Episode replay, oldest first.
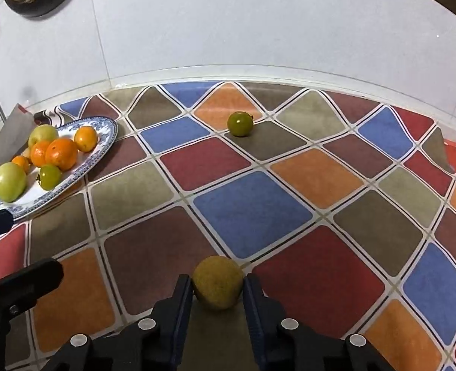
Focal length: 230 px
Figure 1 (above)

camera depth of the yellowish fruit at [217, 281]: 11 centimetres.
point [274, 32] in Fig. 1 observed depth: 25 centimetres.
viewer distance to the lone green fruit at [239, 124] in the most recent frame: 24 centimetres.
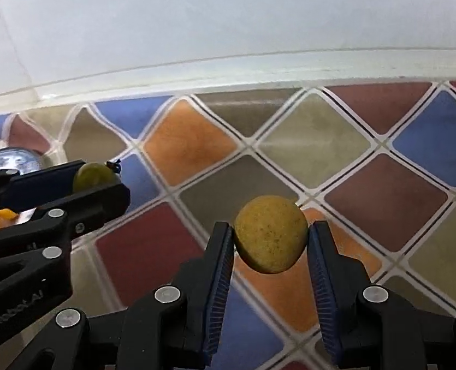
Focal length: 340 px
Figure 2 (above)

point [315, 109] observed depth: 25 centimetres.
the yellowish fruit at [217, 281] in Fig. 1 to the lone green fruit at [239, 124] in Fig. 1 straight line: 18 centimetres.
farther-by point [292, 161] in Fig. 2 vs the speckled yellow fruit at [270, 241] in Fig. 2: 15 centimetres.
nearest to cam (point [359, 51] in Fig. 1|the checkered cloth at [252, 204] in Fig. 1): The checkered cloth at [252, 204] in Fig. 1.
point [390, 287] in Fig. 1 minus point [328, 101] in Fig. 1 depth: -15 centimetres.
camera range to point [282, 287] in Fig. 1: 12 centimetres.
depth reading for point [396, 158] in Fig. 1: 23 centimetres.
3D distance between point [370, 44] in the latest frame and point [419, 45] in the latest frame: 5 centimetres.
